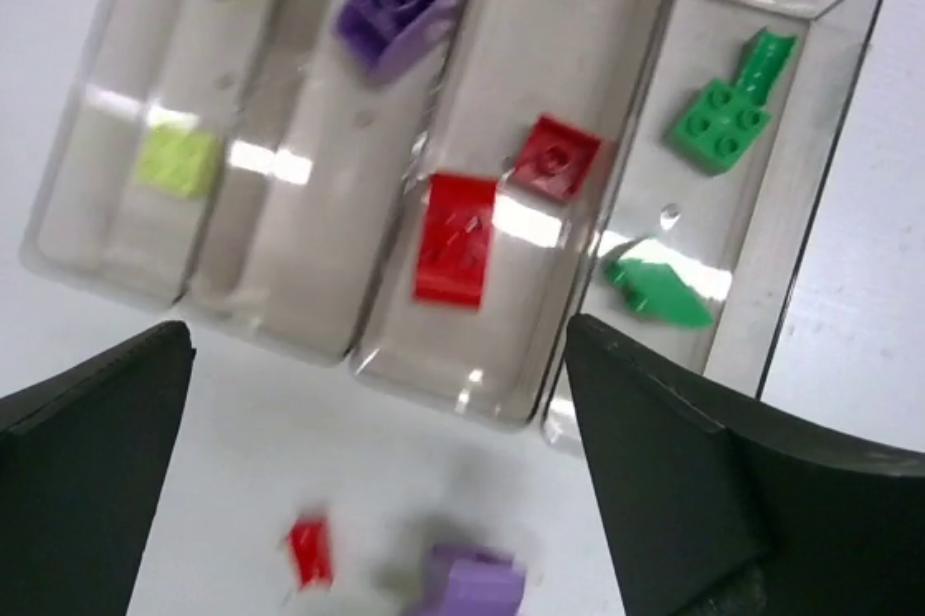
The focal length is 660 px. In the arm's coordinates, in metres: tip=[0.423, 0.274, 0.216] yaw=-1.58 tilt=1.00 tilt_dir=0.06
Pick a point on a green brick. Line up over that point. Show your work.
Green brick: pixel (721, 126)
Going straight down, the gripper lands at: (428, 328)
Gap right in the image ~ 0.139 m
Gap up in the image ~ 0.092 m
Image right, in the arm's axes = (cos(yaw), sin(yaw)) = (cos(-1.58), sin(-1.58)) = (-0.009, -1.000)
Image up, in the arm's axes = (-sin(yaw), cos(yaw)) = (1.000, -0.009)
Move = gap right * image right + gap up * image up = 0.139 * (-0.009, -1.000) + 0.092 * (1.000, -0.009) = (0.091, -0.140) m
Target = tip + move = (0.423, 0.274) + (0.091, -0.140) = (0.514, 0.134) m
Length of the move = sqrt(0.091**2 + (-0.140)**2) = 0.167 m
Lined up before the move (within 0.02 m)? 0.167 >= 0.02, so no
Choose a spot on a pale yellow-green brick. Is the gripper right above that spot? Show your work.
Pale yellow-green brick: pixel (177, 161)
Going straight down, the gripper lands at: (428, 328)
Gap right in the image ~ -0.123 m
Gap up in the image ~ 0.085 m
Image right, in the arm's axes = (cos(yaw), sin(yaw)) = (cos(-1.58), sin(-1.58)) = (-0.009, -1.000)
Image up, in the arm's axes = (-sin(yaw), cos(yaw)) = (1.000, -0.009)
Move = gap right * image right + gap up * image up = -0.123 * (-0.009, -1.000) + 0.085 * (1.000, -0.009) = (0.086, 0.122) m
Target = tip + move = (0.423, 0.274) + (0.086, 0.122) = (0.509, 0.396) m
Length of the move = sqrt(0.086**2 + 0.122**2) = 0.149 m
Lined up (within 0.02 m)? 0.149 >= 0.02, so no
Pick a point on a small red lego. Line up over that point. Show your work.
Small red lego: pixel (555, 159)
Going straight down, the gripper lands at: (428, 328)
Gap right in the image ~ 0.064 m
Gap up in the image ~ 0.082 m
Image right, in the arm's axes = (cos(yaw), sin(yaw)) = (cos(-1.58), sin(-1.58)) = (-0.009, -1.000)
Image up, in the arm's axes = (-sin(yaw), cos(yaw)) = (1.000, -0.009)
Move = gap right * image right + gap up * image up = 0.064 * (-0.009, -1.000) + 0.082 * (1.000, -0.009) = (0.081, -0.065) m
Target = tip + move = (0.423, 0.274) + (0.081, -0.065) = (0.504, 0.209) m
Length of the move = sqrt(0.081**2 + (-0.065)**2) = 0.104 m
Lined up before the move (within 0.02 m)? 0.104 >= 0.02, so no
